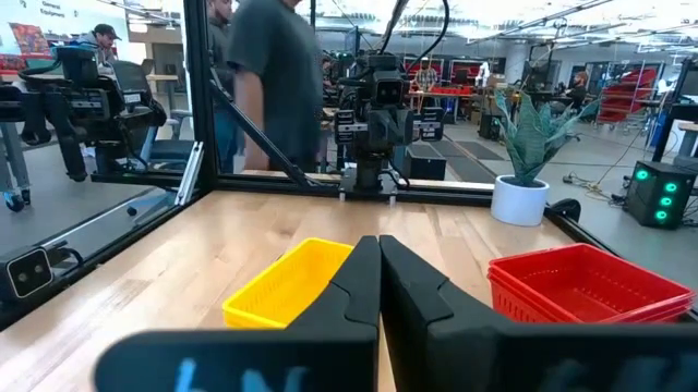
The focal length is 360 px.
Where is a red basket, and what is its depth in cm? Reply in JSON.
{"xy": [570, 283], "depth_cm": 42.0}
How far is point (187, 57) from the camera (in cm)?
72.4
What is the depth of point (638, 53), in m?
4.187
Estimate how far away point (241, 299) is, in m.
0.299
